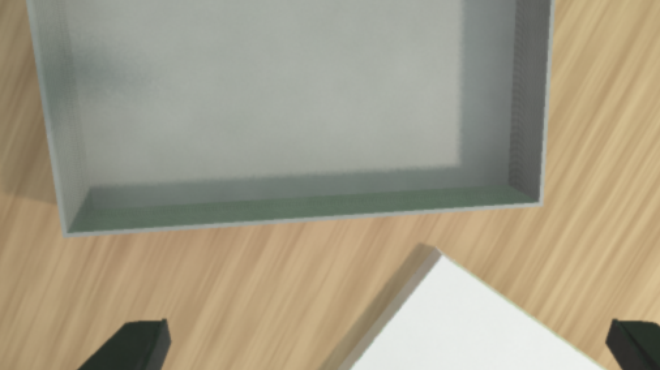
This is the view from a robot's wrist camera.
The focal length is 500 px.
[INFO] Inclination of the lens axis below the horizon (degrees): 74°
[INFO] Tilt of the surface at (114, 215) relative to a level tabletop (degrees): 90°
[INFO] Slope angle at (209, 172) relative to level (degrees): 0°
